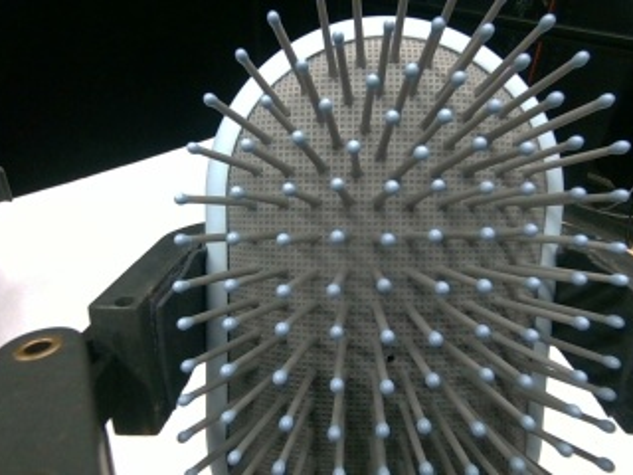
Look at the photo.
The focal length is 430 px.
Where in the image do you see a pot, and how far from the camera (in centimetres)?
This photo doesn't show any pot.
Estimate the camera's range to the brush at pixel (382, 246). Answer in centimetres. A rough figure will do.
9 cm
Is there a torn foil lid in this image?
no
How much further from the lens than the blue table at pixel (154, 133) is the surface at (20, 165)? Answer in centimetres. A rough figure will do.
I can't spot any blue table.
